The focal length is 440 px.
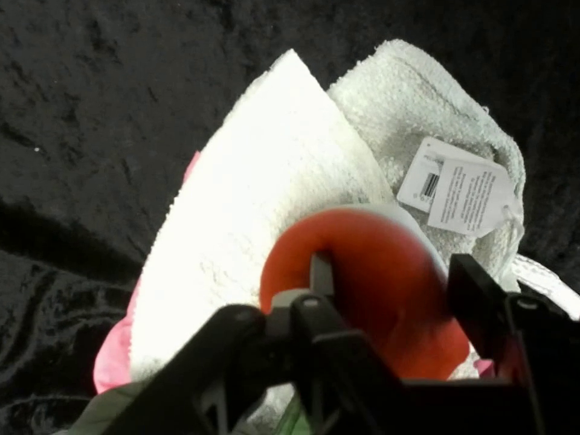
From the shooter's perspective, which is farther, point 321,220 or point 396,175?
point 396,175

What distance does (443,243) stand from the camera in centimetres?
20.7

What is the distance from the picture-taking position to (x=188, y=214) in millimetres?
210

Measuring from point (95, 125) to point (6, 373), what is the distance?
175 millimetres

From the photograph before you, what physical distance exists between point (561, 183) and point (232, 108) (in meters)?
0.172

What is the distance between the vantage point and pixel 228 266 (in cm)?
20.7

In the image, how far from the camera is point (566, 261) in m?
0.234

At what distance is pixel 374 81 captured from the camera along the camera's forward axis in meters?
0.202

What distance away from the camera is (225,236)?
20.7 centimetres

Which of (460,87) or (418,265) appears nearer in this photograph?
(418,265)

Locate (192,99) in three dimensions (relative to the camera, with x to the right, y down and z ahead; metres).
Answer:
(-0.049, -0.059, 0.227)

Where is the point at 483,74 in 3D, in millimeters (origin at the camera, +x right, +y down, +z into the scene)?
(92, -68, 207)

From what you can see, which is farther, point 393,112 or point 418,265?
point 393,112

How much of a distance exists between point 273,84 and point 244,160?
0.037 m

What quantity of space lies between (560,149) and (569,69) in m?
0.038

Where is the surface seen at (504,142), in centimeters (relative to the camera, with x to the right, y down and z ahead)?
(9.9, -3.5, 20.1)

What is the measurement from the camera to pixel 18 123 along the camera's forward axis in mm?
242

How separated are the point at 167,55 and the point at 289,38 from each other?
6.1cm

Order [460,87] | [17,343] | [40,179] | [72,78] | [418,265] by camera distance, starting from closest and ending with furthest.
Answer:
[418,265] < [460,87] < [72,78] < [40,179] < [17,343]

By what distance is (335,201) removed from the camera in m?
0.203

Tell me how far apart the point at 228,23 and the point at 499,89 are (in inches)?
5.24

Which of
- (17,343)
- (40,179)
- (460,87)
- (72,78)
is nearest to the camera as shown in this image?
(460,87)

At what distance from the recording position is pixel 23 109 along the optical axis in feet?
0.784
